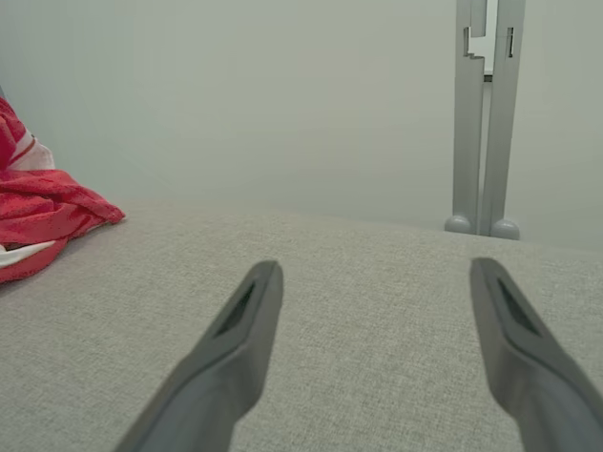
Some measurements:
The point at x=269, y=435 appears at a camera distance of 22.4 centimetres.
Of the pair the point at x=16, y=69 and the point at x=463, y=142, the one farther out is the point at x=16, y=69.
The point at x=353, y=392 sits 23.8 centimetres from the camera.
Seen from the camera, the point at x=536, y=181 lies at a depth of 60.5 centimetres.
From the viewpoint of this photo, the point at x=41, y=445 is 24.4 centimetres away.
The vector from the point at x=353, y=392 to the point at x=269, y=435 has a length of 4.6 centimetres.
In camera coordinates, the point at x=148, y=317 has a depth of 32.6 centimetres.
